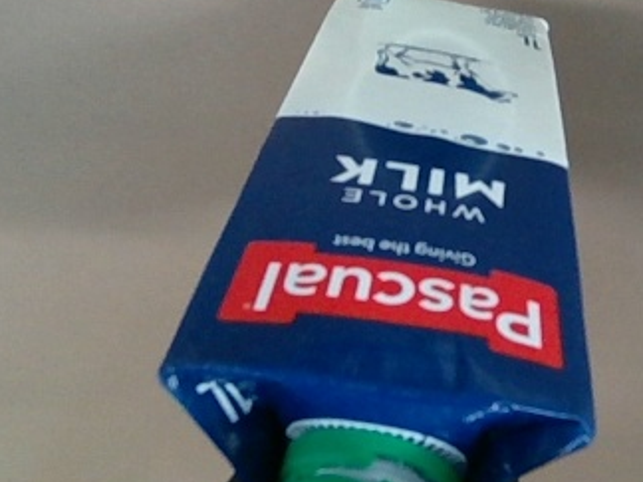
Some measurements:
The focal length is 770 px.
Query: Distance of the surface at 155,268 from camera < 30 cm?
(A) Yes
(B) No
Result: (B)
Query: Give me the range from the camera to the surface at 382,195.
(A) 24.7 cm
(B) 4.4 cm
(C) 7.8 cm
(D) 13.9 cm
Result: (D)
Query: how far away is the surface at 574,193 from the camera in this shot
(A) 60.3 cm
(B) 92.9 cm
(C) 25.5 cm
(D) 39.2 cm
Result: (D)
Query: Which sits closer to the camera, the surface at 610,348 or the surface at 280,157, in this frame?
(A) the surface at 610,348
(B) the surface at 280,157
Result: (B)
